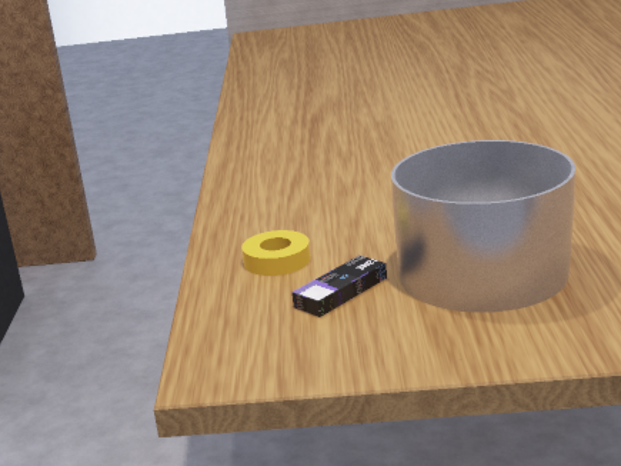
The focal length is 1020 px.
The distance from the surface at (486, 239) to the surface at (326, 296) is 14.9 centimetres.
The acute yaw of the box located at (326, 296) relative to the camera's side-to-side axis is 47°.
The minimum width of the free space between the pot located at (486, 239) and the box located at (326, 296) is 1.1 centimetres.
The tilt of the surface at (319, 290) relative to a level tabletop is 1°.
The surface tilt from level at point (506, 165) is 89°.
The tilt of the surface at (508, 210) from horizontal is 90°.
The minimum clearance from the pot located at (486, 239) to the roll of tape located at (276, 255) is 9.3 centimetres.
